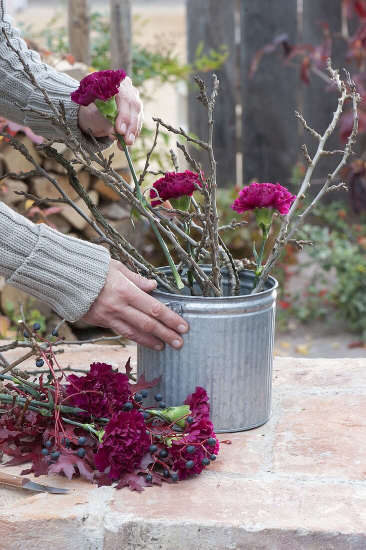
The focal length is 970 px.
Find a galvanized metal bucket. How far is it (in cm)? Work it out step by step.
Location: (219, 353)
Endpoints: (216, 429), (242, 271)
Size in pixels = sqrt((242 - 216)^2 + (429 - 271)^2) = 160 px
True size ≈ 18.8 cm
Depth = focal length * true size / size in pixels = 970 * 18.8 / 160 = 114.0 cm
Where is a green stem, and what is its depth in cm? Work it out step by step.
Location: (151, 223)
Endpoints: (116, 133), (180, 287)
Size in pixels = sqrt((180 - 116)^2 + (287 - 133)^2) = 167 px
True size ≈ 19.9 cm
Depth = focal length * true size / size in pixels = 970 * 19.9 / 167 = 115.6 cm
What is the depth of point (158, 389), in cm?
116.6
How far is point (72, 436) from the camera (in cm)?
106.9
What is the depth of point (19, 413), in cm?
110.4
